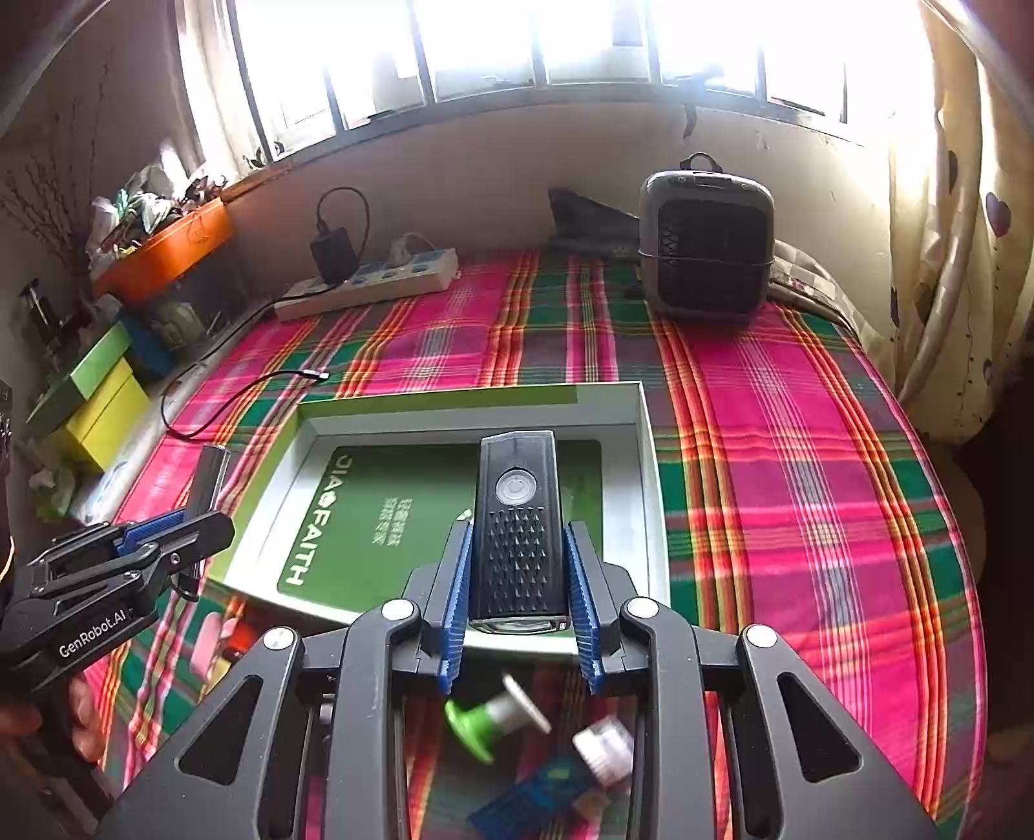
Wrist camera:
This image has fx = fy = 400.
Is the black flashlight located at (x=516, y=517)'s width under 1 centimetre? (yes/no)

no

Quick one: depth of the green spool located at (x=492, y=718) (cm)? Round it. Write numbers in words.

thirteen centimetres

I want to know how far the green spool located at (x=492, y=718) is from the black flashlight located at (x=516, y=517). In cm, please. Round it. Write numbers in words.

nine centimetres

